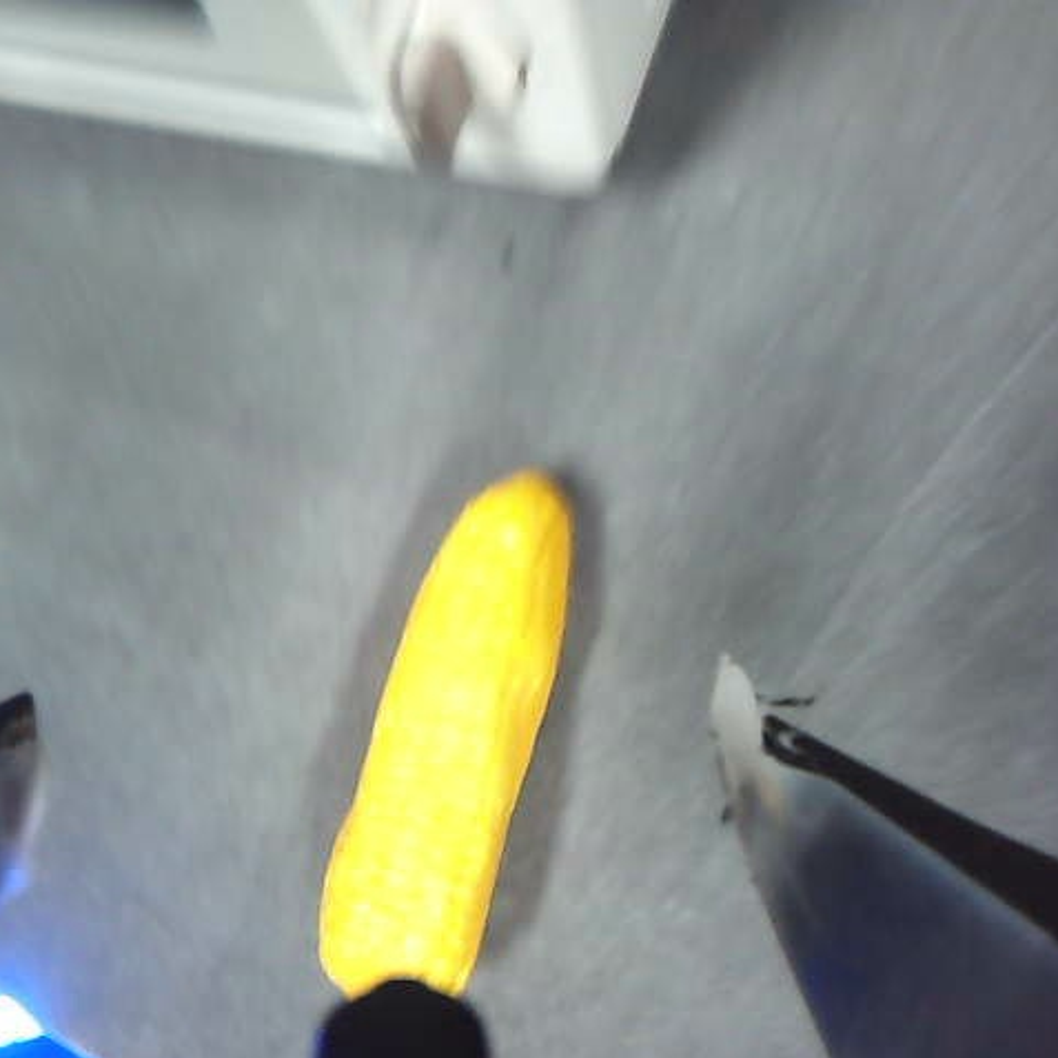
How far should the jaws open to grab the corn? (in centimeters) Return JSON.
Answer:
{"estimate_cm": 4}
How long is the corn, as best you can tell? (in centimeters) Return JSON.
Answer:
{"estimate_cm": 13}
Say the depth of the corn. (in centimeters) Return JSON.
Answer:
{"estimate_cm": 24}
